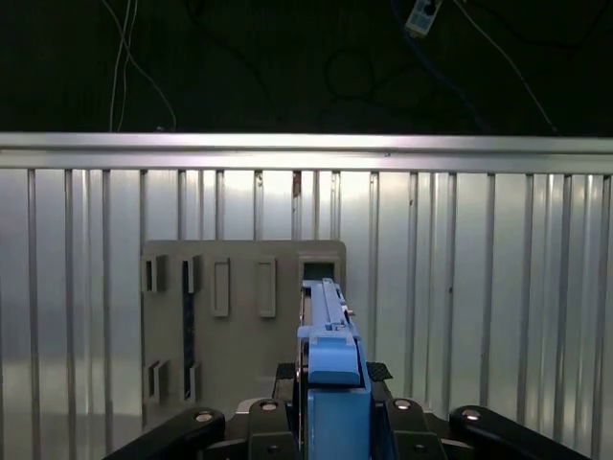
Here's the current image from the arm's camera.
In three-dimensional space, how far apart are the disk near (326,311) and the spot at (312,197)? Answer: 22.0 centimetres
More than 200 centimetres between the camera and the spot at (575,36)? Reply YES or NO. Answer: NO
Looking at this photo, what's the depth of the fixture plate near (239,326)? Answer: 38.7 centimetres
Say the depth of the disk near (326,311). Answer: 18.5 centimetres
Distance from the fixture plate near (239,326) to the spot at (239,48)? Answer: 106.9 centimetres
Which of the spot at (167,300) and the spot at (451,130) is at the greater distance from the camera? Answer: The spot at (451,130)
